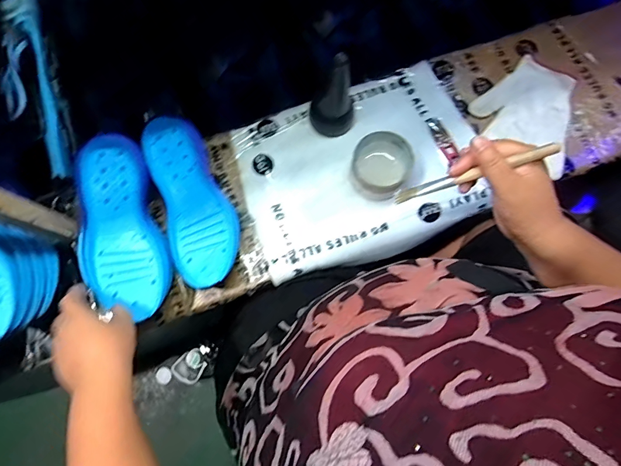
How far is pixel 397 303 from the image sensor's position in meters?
0.38

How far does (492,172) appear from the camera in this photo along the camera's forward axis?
1.237 ft

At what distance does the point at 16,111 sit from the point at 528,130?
2.691ft

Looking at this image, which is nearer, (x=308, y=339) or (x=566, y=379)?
(x=566, y=379)

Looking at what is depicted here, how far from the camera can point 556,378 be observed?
0.22 meters

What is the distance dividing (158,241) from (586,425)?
48.1 cm

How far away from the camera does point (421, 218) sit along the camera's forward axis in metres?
0.58

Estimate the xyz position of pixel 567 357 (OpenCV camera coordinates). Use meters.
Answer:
(0.149, 0.073, 0.233)

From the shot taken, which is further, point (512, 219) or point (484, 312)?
point (512, 219)

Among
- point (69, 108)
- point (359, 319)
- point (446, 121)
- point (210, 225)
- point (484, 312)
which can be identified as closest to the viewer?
point (484, 312)

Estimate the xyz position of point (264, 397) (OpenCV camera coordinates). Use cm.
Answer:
(-4.7, 16.7, 40.8)

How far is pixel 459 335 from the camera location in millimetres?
264

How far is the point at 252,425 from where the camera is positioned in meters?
0.41

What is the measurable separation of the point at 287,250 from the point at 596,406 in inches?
16.32

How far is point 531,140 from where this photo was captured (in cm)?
62.8

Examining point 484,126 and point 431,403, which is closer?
point 431,403

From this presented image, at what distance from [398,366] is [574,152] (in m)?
0.55

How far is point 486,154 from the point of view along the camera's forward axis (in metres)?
0.38

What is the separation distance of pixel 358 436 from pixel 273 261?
14.67 inches

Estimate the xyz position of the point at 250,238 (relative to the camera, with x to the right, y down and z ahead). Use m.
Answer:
(-0.087, 0.008, 0.580)

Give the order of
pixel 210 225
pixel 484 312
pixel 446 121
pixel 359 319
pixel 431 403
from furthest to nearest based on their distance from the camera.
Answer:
pixel 446 121 > pixel 210 225 > pixel 359 319 > pixel 484 312 > pixel 431 403

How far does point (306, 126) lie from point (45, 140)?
449 mm

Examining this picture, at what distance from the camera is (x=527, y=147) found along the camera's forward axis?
38.0 centimetres
